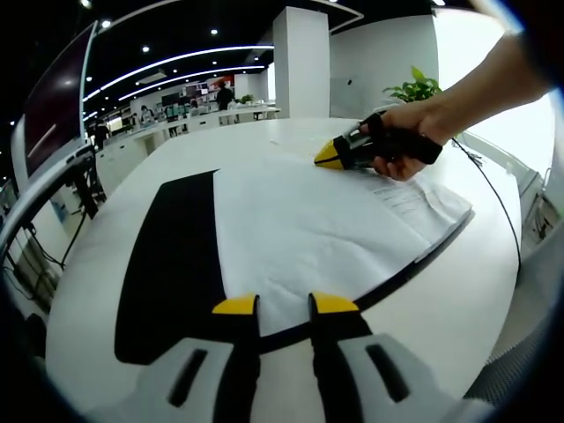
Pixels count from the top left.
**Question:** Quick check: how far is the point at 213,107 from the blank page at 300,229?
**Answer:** Just about 4.665 m.

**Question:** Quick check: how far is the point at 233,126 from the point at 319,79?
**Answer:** Just about 2.409 m.

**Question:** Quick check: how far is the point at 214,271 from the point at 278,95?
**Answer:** Just about 3.193 m.

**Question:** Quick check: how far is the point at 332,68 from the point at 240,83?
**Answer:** Just about 4.028 m.

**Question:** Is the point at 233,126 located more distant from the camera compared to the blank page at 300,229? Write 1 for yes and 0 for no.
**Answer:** 1

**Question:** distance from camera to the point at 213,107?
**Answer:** Close to 3.732 m.

